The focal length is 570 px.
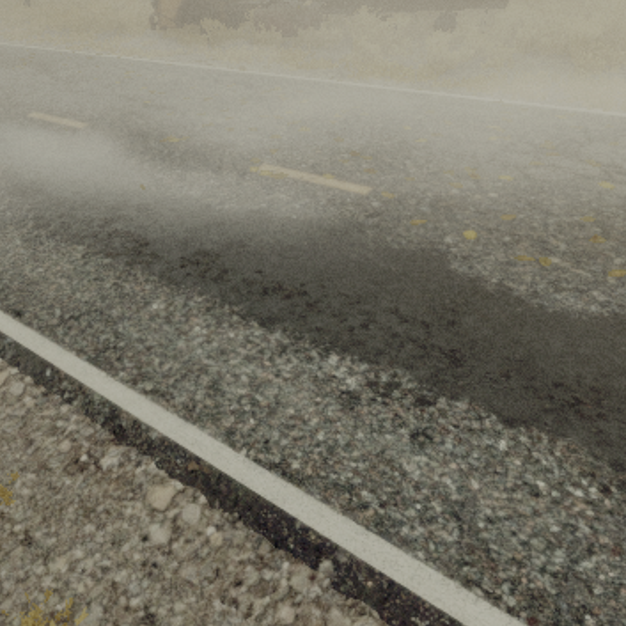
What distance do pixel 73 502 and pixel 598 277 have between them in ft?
14.7

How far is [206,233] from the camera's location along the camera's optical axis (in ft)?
19.3

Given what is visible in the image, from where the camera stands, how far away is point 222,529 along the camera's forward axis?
351cm

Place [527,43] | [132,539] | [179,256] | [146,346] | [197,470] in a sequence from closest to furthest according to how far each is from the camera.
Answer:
1. [132,539]
2. [197,470]
3. [146,346]
4. [179,256]
5. [527,43]

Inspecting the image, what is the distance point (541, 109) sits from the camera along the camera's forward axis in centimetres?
848

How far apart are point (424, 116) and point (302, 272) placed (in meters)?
4.20

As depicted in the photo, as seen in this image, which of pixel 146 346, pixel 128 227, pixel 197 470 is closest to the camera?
pixel 197 470

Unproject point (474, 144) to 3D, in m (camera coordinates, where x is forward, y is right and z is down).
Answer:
(7.42, 1.92, -2.08)

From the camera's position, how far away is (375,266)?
17.5 ft

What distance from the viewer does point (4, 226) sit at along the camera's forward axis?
6.22 metres

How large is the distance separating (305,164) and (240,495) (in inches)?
182

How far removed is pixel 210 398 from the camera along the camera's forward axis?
4.17 metres

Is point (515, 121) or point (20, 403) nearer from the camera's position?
point (20, 403)

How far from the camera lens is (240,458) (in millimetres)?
3778

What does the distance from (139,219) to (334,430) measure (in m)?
3.60

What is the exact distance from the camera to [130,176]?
704 cm

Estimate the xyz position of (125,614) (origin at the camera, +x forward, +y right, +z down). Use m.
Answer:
(3.11, -1.08, 1.72)

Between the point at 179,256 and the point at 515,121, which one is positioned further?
the point at 515,121

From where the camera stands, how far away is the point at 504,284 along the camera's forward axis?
5082mm

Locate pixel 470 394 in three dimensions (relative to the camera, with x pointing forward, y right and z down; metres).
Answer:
(4.16, 1.05, 0.56)

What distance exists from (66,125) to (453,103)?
5985 mm

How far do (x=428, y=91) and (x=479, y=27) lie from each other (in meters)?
4.98

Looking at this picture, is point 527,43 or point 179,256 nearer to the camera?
point 179,256
